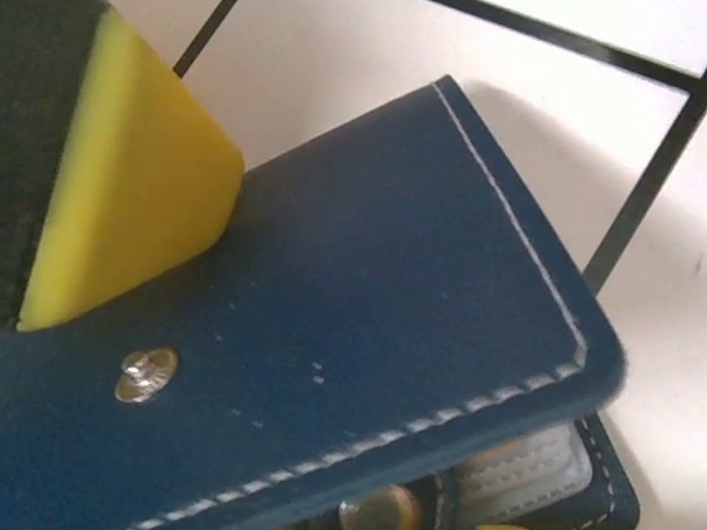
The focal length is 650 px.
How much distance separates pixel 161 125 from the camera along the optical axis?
7.6 centimetres

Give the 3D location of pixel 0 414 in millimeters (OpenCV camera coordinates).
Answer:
(-46, 19, 83)

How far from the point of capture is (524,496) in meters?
0.092

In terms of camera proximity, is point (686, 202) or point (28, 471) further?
point (686, 202)

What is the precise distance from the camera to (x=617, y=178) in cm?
11.2

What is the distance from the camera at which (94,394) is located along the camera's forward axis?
0.079 meters

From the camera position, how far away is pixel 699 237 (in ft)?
0.343

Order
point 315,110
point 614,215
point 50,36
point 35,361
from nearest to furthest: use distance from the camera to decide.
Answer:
point 50,36 → point 35,361 → point 614,215 → point 315,110

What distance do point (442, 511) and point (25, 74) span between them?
0.073 meters

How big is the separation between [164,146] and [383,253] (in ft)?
0.095

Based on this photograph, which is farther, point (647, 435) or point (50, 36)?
point (647, 435)

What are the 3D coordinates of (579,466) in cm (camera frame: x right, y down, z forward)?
(3.3, 2.9, 9.1)

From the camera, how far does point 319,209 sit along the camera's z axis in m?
0.095

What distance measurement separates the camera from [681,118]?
0.369 feet

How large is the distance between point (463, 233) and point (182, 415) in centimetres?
3.8

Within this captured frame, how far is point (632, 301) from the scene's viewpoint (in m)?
0.104

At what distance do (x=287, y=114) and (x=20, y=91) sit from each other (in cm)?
7.6

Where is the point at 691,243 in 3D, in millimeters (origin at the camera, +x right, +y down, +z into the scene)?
(55, -3, 105)

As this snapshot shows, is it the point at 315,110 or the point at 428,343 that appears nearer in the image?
the point at 428,343

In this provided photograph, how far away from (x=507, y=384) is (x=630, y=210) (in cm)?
6.3

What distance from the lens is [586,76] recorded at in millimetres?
121

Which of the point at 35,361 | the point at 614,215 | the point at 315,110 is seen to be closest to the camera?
the point at 35,361

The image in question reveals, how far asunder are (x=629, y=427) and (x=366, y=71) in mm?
84
